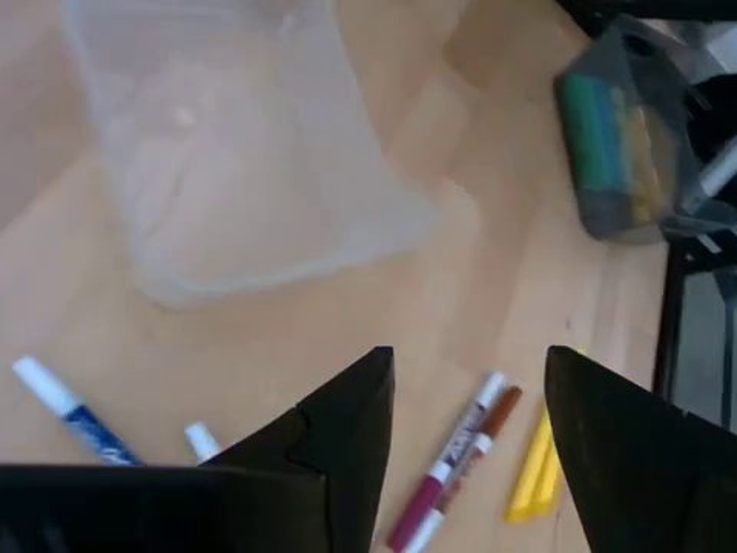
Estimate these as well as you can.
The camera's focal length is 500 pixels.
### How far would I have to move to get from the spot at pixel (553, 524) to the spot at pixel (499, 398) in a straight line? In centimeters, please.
10.3

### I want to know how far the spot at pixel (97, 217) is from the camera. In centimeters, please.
25.6

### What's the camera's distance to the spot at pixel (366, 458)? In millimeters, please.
76

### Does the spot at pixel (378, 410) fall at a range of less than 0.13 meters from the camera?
yep

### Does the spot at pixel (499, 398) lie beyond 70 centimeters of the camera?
nope

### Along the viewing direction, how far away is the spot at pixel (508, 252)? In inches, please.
15.7

